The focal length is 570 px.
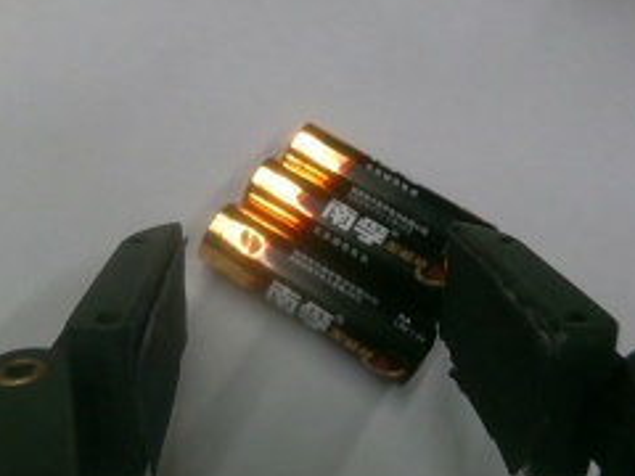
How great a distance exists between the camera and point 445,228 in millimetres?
128

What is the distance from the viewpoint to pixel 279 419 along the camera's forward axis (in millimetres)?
110

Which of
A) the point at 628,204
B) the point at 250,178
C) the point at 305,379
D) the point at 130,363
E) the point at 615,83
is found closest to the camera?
the point at 130,363

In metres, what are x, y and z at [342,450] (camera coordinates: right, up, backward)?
(0.004, -0.040, -0.110)

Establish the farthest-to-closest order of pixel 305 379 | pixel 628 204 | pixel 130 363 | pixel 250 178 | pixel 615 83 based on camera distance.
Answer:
1. pixel 615 83
2. pixel 628 204
3. pixel 250 178
4. pixel 305 379
5. pixel 130 363

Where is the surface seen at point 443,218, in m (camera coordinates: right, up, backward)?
(0.027, 0.004, -0.128)

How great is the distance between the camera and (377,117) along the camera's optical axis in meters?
0.157

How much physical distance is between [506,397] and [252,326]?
55 mm

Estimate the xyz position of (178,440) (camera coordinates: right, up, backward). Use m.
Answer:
(-0.026, -0.038, -0.104)

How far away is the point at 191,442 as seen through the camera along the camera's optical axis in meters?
0.104

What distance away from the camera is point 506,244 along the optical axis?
91mm

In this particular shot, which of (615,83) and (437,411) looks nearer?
(437,411)

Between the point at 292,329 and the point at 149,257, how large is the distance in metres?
0.044

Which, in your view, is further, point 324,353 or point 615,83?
point 615,83

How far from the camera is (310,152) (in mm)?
131

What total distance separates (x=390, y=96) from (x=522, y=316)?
100 millimetres

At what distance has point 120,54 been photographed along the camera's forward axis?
0.493ft

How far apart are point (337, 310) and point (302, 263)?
1.2 centimetres

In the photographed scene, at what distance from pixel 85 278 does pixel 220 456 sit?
0.046 meters

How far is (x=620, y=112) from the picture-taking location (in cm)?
17.8

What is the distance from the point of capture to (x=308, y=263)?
0.388 ft

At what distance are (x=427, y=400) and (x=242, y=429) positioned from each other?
3.8 centimetres
